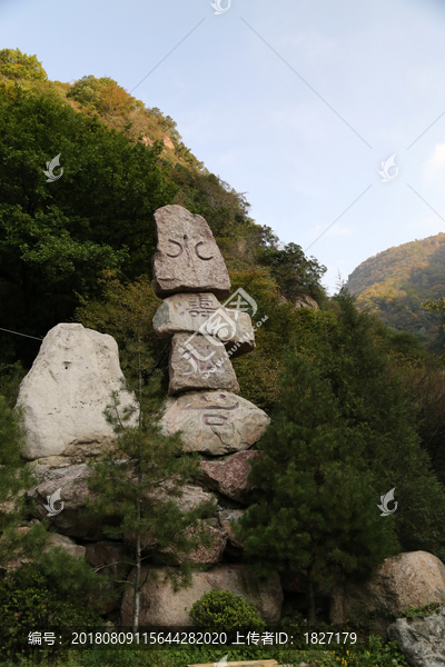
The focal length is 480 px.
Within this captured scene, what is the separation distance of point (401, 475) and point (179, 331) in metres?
4.12

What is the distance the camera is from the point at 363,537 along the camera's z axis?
567cm

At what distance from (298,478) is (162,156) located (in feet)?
116

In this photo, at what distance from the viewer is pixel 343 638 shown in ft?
18.7

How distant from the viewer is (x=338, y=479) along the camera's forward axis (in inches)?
227

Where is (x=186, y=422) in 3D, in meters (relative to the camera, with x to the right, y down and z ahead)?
(-0.56, 1.38, 7.44)

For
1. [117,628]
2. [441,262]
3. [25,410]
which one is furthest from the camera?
[441,262]

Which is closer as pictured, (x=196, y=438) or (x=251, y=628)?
(x=251, y=628)

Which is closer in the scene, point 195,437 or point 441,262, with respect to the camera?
point 195,437

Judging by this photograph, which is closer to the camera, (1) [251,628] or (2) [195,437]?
(1) [251,628]

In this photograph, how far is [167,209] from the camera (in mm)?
9125

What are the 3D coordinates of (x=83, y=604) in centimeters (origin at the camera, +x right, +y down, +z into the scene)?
(-152, 298, 532)

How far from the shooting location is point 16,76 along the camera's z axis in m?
34.5

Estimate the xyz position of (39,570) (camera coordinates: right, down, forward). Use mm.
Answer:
(-1921, 2493, 5082)

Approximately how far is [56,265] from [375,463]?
8.98 meters

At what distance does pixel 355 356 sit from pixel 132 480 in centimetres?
447

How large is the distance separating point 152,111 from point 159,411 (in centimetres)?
4639

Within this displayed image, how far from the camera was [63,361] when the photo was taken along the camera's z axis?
7637 mm

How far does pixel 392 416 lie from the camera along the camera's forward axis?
24.9ft

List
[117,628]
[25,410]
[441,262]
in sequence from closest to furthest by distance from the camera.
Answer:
[117,628] → [25,410] → [441,262]

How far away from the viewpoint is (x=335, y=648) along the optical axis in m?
5.61

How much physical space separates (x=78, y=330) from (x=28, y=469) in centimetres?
310

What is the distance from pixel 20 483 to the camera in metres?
5.01
